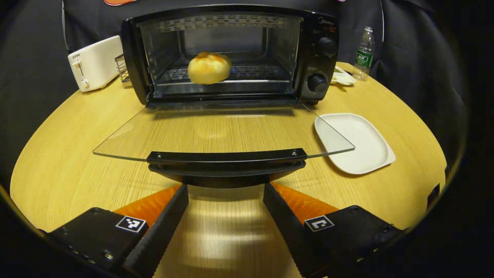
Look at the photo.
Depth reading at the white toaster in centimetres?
About 30.8 cm from the camera.

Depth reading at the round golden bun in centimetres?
About 22.1 cm from the camera.

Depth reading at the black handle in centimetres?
About 10.9 cm from the camera.

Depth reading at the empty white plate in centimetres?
About 19.0 cm from the camera.

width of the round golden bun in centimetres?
Roughly 6.3 cm.

